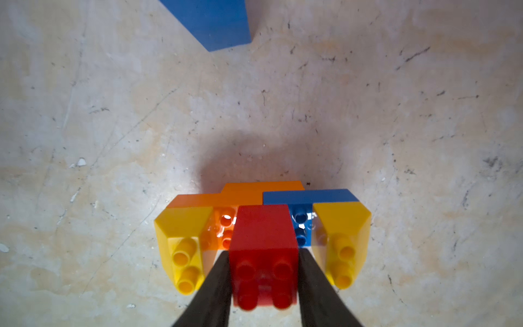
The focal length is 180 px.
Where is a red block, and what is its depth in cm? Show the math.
Position in the image: (264, 244)
Opposite edges: (229, 258), (297, 256)
Size in the image = sqrt((297 - 229)^2 + (258 - 256)^2) = 68 px
Physical size: about 3.0 cm
Distance = focal length * physical size / size in the image = 180 * 3.0 / 68 = 7.9 cm
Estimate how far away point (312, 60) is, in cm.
13.8
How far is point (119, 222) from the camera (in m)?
0.165
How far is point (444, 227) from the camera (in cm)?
17.5
